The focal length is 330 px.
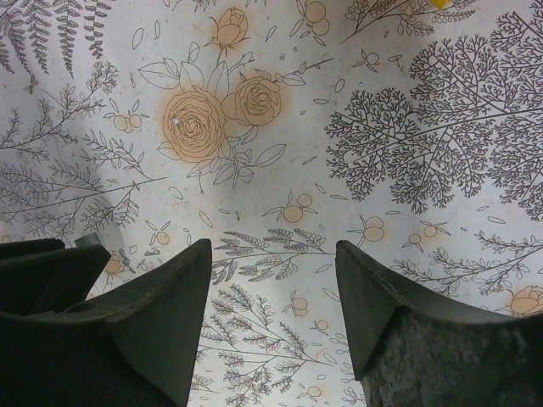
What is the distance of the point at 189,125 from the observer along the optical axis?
0.637 feet

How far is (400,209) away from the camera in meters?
0.18

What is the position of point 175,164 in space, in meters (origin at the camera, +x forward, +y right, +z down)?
(0.203, -0.061, -0.026)

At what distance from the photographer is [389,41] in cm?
16.2

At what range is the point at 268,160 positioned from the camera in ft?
0.63

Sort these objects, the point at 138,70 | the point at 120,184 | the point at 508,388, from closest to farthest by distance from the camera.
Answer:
the point at 508,388 → the point at 138,70 → the point at 120,184

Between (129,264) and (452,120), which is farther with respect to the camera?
(129,264)

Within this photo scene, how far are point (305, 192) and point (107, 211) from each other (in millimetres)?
135

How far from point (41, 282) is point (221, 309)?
10.6cm

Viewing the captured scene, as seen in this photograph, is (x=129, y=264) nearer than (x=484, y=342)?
No

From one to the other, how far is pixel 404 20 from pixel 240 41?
8.2cm

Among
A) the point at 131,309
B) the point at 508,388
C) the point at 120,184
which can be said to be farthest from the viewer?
the point at 120,184

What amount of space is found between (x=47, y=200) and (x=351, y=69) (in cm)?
21.8

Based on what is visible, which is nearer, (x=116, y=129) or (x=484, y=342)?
(x=484, y=342)

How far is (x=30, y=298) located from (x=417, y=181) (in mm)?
207

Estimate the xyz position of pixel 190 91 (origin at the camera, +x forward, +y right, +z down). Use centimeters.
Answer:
(18.9, -4.8, -6.6)

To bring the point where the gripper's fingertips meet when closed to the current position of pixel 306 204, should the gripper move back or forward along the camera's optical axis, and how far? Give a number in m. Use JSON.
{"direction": "forward", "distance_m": 0.044}

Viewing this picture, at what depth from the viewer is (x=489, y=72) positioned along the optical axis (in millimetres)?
157

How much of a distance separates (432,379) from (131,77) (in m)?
0.20

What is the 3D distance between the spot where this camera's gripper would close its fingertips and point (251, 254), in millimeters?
63

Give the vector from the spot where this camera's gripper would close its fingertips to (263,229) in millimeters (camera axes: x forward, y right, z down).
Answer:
(54, -6, -5)

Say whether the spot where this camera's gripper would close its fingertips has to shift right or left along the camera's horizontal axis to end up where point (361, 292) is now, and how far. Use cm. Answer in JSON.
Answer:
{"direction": "right", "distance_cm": 2.8}

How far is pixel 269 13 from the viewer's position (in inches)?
6.66

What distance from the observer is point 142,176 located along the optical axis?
21.0cm

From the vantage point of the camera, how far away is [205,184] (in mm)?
203

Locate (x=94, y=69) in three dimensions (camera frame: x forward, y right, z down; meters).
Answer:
(0.196, -0.108, -0.082)

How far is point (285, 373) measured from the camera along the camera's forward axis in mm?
230
